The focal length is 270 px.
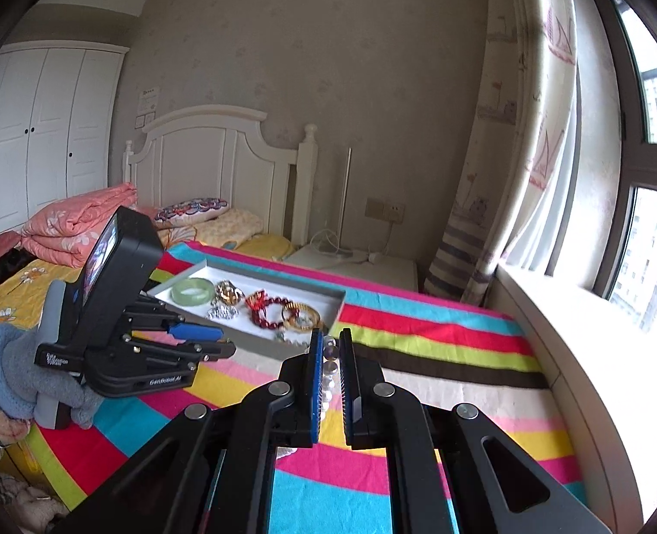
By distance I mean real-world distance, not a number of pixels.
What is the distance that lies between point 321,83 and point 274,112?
28.2 centimetres

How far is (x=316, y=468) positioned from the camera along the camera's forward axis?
18.6 centimetres

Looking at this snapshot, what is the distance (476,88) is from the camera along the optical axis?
34.40 inches

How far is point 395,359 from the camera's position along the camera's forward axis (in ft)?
1.12

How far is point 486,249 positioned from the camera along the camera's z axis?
60.0cm

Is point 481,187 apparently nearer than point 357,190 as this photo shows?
Yes

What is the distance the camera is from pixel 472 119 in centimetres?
93.4

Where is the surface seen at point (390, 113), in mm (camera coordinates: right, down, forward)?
(275, -693, 1035)

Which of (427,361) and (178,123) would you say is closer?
(427,361)

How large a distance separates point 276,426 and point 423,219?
120.1 centimetres

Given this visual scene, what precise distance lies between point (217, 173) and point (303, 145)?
0.53 meters

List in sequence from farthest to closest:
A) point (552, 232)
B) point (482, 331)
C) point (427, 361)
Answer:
1. point (552, 232)
2. point (482, 331)
3. point (427, 361)

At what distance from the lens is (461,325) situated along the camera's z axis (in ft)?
1.44

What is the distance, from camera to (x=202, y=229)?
1021 mm

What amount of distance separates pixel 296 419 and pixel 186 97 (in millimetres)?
1868

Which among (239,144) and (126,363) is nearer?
(126,363)

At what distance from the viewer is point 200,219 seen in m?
1.07

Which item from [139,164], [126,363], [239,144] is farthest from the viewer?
[139,164]

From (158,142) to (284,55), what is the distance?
3.227ft

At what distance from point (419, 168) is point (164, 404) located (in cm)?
119.5

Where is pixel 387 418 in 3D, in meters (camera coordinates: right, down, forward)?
(0.017, 0.043, 0.066)

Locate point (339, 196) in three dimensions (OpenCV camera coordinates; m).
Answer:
(0.051, -0.333, 1.221)

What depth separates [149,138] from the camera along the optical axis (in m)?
1.37
